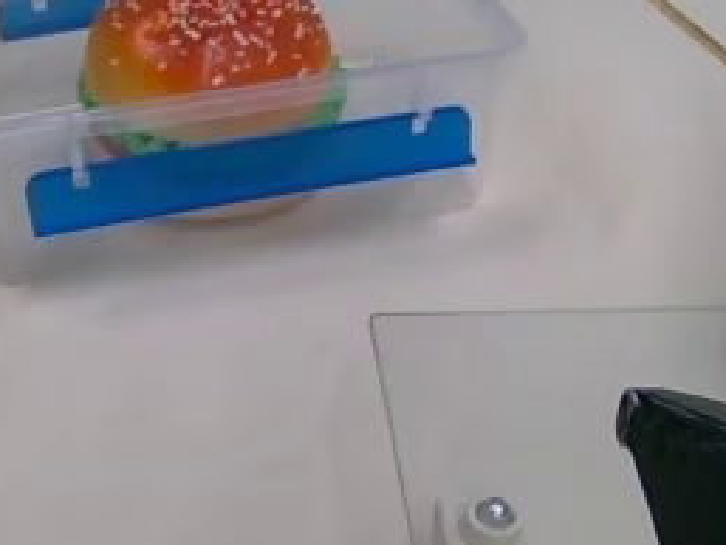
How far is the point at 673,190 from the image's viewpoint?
1.390 feet

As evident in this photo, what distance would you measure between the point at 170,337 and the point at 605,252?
0.150 metres

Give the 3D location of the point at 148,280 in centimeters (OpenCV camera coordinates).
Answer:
(-7.3, 0.3, 37.3)

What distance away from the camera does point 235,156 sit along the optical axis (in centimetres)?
35.2

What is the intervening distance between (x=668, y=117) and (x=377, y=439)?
21.5 centimetres

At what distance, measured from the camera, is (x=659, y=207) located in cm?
41.5

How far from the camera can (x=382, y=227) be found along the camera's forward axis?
40.2 cm

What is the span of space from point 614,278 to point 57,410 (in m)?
0.185

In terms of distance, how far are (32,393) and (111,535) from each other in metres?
0.063

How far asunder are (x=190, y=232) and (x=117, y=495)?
0.403ft

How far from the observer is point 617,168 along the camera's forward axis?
43.5cm

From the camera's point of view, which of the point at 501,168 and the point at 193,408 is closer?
the point at 193,408

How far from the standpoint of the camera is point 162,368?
0.339 m

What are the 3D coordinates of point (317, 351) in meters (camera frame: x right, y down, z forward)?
(-0.015, 0.024, 0.347)

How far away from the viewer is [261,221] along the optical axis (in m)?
0.400

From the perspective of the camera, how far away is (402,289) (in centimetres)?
37.4

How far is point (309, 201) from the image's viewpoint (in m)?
0.412

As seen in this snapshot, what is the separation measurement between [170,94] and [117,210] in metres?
0.043

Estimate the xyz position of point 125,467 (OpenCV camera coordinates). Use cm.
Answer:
(-6.7, 5.5, 30.6)

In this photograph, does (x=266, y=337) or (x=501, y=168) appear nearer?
(x=266, y=337)
